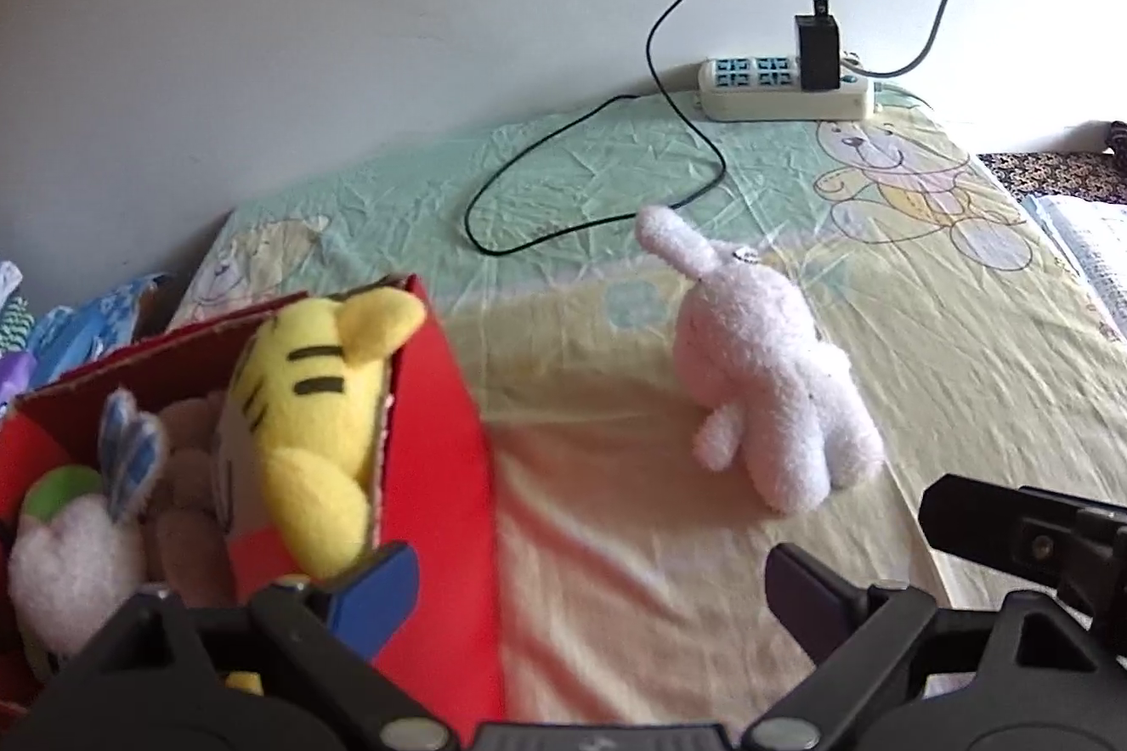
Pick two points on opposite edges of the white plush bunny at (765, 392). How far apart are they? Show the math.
Physical size ≈ 14.5 cm
Opposite edges: (701, 234), (812, 507)
Size in the image = √((812 − 701)² + (507 − 234)²) = 295 px
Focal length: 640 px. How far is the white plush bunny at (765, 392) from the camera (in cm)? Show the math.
Distance from the camera = focal length × physical size / size in the image = 640 × 14.5 / 295 = 31.5 cm
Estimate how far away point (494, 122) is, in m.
0.612
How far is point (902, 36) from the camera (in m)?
0.557
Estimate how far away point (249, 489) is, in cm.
18.4
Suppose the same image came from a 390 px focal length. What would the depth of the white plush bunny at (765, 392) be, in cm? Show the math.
Distance from the camera = focal length × physical size / size in the image = 390 × 14.5 / 295 = 19.2 cm
